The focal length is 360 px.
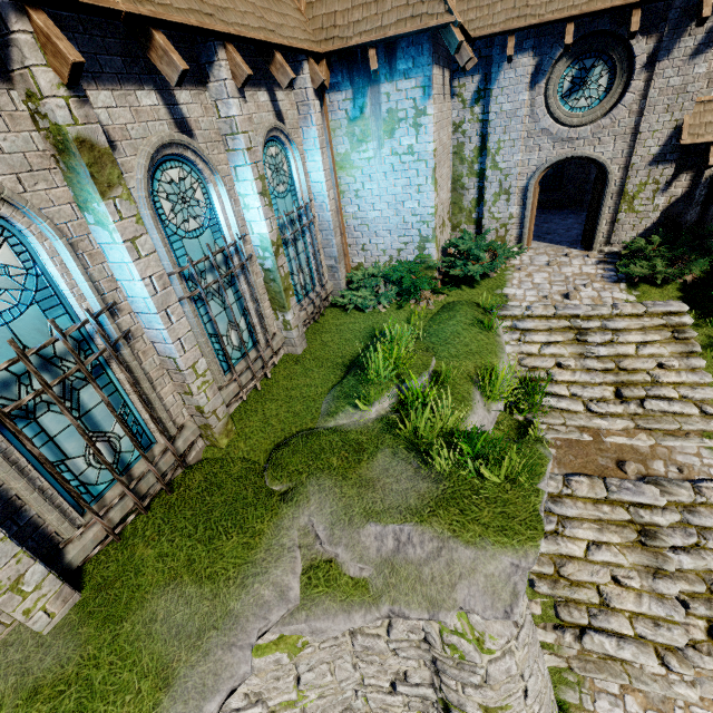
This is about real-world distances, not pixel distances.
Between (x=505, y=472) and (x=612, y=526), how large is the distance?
13.2 feet

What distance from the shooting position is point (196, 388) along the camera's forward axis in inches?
222

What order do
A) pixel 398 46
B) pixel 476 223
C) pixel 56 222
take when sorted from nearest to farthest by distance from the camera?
1. pixel 56 222
2. pixel 398 46
3. pixel 476 223

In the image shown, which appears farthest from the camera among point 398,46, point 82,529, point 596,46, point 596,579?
point 596,46

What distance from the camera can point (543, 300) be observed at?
10000 mm

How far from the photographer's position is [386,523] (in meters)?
4.57

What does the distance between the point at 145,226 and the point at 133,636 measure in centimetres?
505

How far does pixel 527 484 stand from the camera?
15.8 ft

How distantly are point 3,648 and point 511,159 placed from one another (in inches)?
562

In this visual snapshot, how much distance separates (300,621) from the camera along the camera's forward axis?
14.2 ft

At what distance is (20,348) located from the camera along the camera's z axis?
360 centimetres

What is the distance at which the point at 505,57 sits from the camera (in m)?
9.61

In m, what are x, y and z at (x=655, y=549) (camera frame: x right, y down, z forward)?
(5.62, 3.63, 6.70)

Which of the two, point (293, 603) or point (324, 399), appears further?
point (324, 399)

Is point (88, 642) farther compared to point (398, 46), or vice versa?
point (398, 46)

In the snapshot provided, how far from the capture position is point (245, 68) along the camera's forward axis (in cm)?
568

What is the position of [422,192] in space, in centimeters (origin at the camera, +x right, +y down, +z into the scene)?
(178, -441, 958)

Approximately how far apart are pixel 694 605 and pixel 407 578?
19.0 feet

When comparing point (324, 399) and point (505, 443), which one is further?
point (324, 399)

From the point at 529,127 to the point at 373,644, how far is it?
41.9 feet

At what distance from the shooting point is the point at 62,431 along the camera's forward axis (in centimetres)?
437

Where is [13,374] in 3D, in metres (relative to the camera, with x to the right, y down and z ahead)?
(-3.72, 0.20, 3.87)

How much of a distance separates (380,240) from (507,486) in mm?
8016
